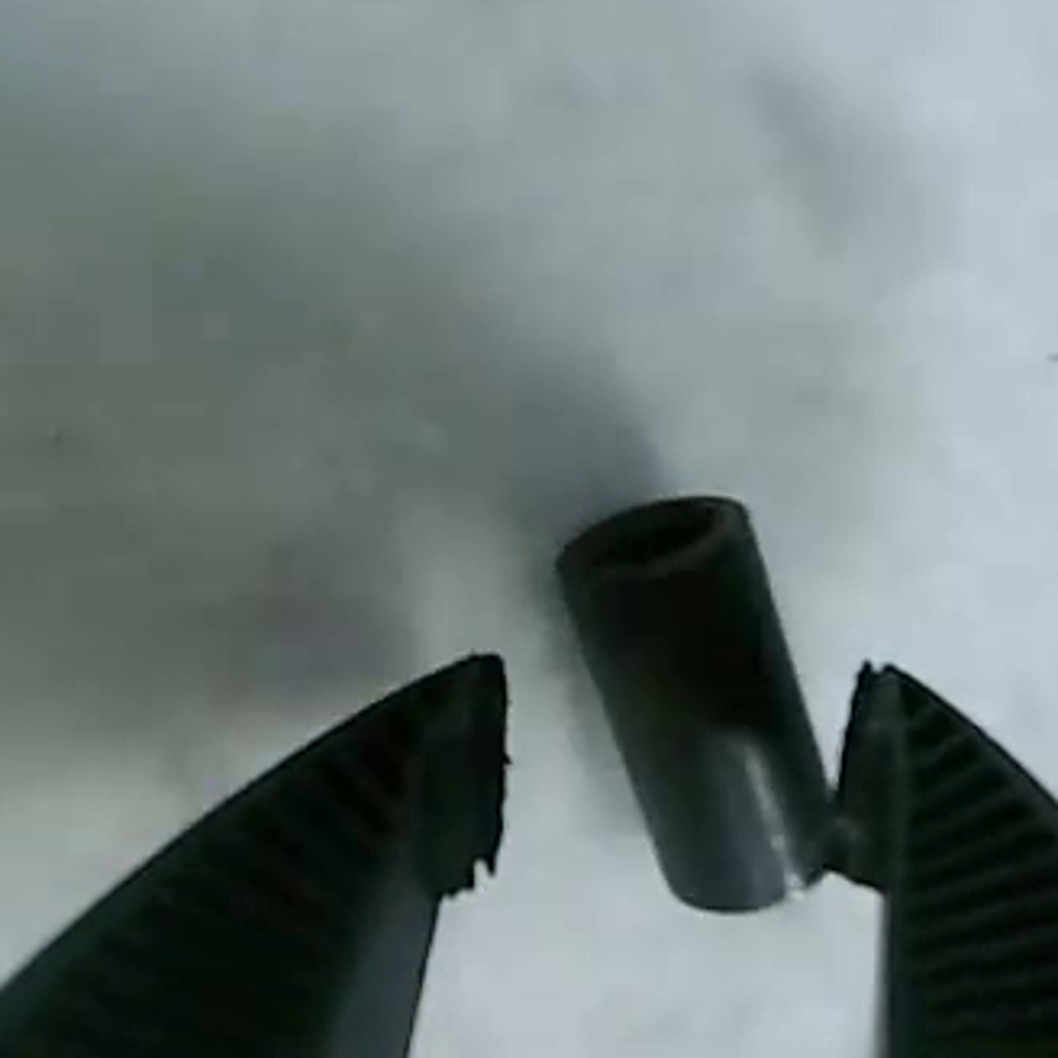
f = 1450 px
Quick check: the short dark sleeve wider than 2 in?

no

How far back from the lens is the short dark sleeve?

4.6 in

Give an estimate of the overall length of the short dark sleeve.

1.4 in

